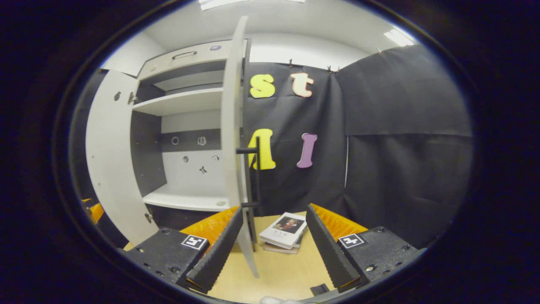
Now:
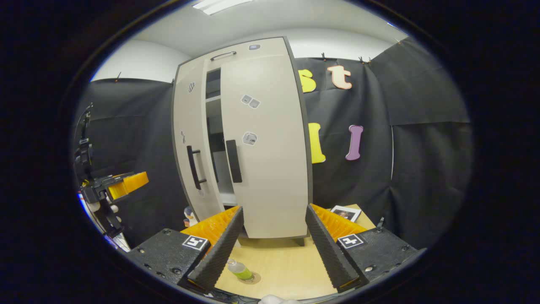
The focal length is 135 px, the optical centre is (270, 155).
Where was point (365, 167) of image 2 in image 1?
[317, 175]
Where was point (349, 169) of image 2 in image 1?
[300, 177]
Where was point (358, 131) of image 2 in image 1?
[312, 140]
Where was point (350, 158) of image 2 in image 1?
[302, 165]
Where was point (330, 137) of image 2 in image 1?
[281, 144]
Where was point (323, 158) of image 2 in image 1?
[273, 165]
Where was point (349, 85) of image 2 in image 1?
[309, 93]
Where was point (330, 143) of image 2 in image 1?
[281, 150]
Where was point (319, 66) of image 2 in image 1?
[283, 72]
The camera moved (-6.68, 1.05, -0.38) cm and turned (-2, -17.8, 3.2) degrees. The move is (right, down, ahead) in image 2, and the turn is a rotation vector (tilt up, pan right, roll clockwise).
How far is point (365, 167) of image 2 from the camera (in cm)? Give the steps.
In image 1: (317, 175)
Lens distortion: too large to triangulate
Depth by eye ≈ 85.5 cm
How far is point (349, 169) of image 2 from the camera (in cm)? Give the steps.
In image 1: (300, 177)
Lens distortion: too large to triangulate
Depth by eye ≈ 89.6 cm
